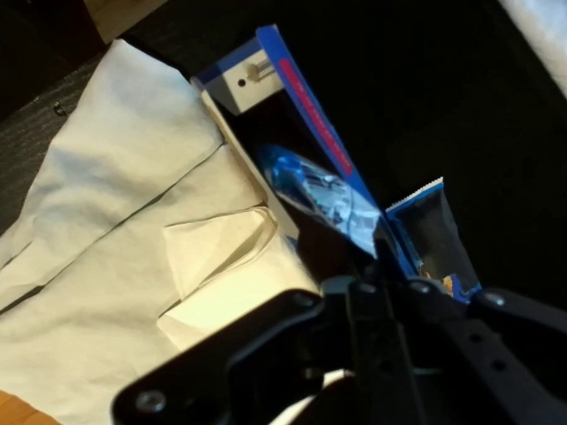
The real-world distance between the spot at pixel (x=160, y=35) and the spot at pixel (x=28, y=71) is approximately 0.094 meters.
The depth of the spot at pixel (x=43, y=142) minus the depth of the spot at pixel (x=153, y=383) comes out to 0.222 meters.
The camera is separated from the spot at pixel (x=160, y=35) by 0.310 meters.
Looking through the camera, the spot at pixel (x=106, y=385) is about 0.336 meters away.
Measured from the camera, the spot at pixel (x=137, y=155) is 0.306 meters away.
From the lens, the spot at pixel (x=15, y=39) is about 0.315 meters away.
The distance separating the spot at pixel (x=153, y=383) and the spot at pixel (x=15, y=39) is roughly 0.314 meters.
